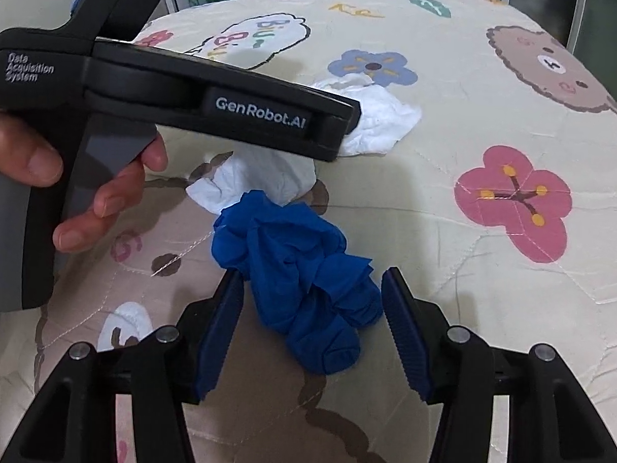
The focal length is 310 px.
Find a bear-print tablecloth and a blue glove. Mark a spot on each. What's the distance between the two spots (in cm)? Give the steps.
Bear-print tablecloth: pixel (541, 320), depth ~ 10.9 cm
Blue glove: pixel (297, 269), depth ~ 11.9 cm
Difference across the image ~ 11.8 cm
Depth difference = 11.9 - 10.9 = 1.0 cm
Total distance = sqrt(difference across the image**2 + depth difference**2) = sqrt(11.8**2 + 1.0**2) = 11.8 cm
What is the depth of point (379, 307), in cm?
12.3
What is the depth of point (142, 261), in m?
0.151
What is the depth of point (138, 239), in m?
0.162
